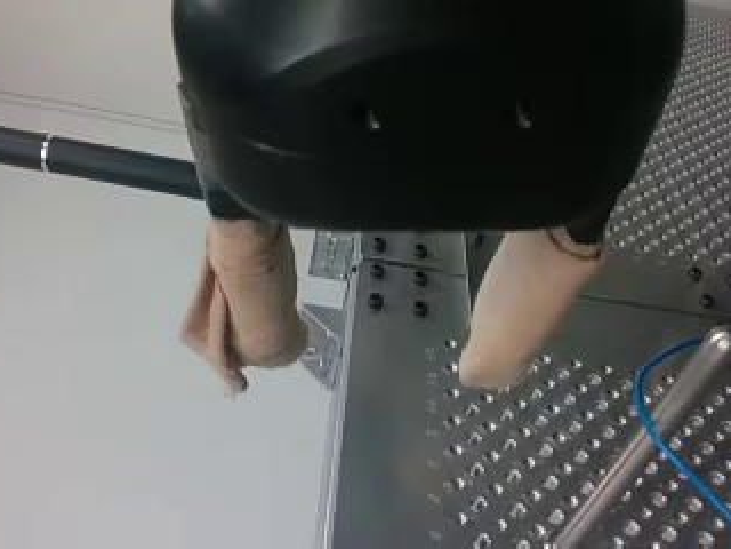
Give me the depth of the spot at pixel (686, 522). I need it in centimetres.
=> Approx. 36.7 centimetres.
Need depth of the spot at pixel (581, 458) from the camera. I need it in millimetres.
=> Approx. 388 millimetres.
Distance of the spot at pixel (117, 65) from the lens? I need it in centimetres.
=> Approx. 166.2 centimetres.
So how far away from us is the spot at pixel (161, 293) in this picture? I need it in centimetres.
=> Approx. 147.7 centimetres.
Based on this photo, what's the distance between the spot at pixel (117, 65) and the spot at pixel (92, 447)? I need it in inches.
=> Approx. 36.9 inches.
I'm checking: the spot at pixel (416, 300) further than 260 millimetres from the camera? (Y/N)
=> Y.
